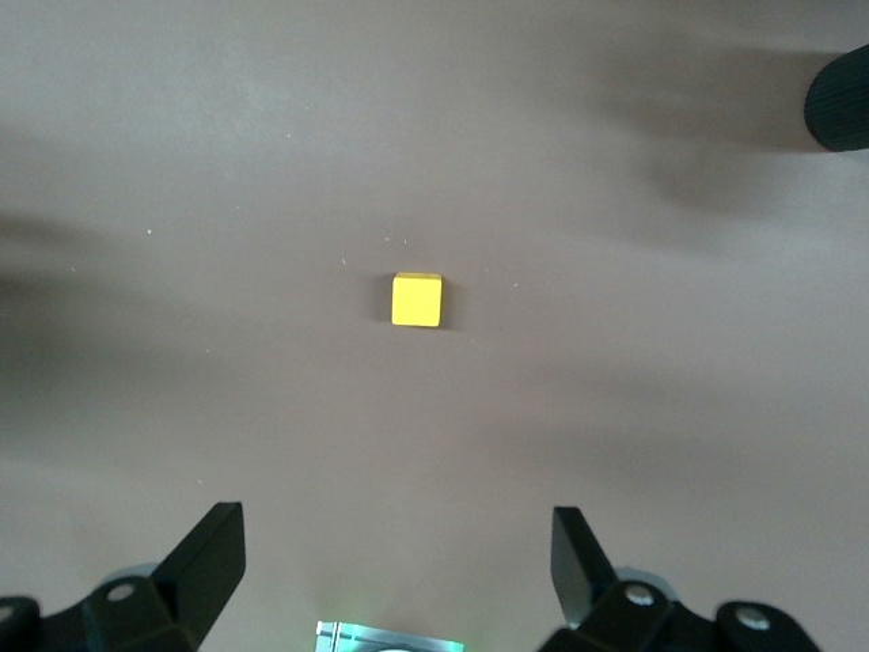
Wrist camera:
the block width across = 2.0 in.
